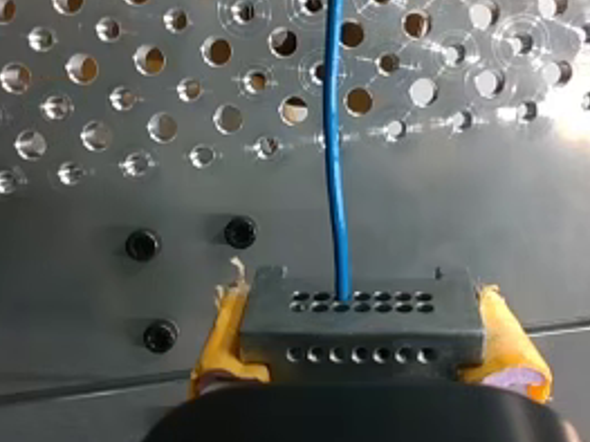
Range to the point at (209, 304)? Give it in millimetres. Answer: roughly 219 millimetres
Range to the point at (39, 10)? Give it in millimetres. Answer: roughly 204 millimetres
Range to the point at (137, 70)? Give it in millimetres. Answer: roughly 206 millimetres
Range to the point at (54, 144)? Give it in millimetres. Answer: roughly 212 millimetres
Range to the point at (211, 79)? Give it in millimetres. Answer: roughly 205 millimetres
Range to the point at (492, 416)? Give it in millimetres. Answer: roughly 77 millimetres
